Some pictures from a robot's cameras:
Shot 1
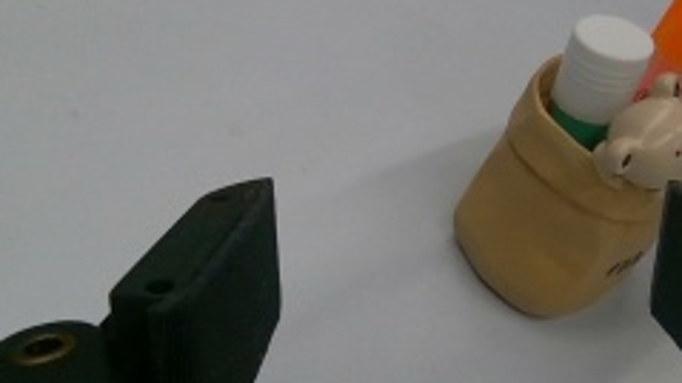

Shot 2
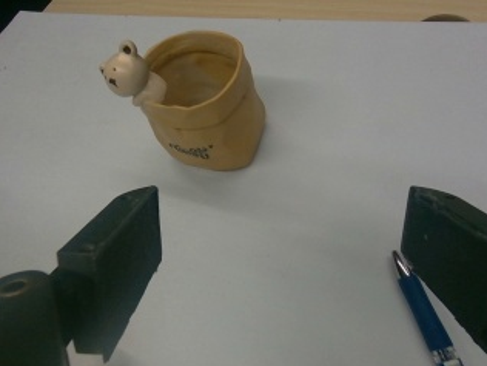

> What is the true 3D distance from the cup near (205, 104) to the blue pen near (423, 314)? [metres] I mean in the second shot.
About 0.164m
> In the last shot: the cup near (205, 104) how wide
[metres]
About 0.073m
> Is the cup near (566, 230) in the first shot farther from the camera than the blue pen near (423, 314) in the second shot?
Yes
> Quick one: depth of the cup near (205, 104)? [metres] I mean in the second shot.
About 0.192m
